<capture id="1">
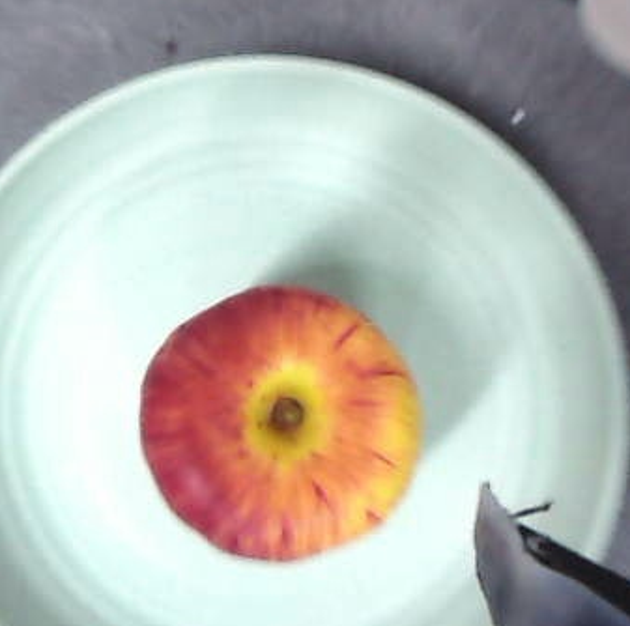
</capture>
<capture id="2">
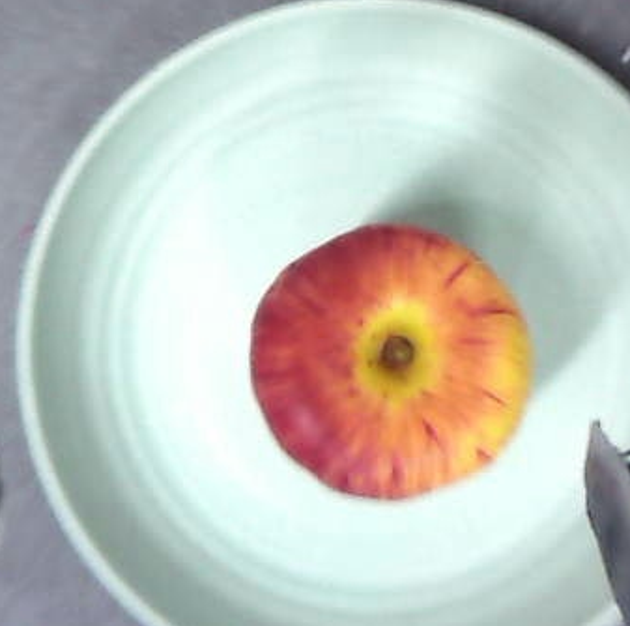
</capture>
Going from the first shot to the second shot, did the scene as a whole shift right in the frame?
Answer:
yes
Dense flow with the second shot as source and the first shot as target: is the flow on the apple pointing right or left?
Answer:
left
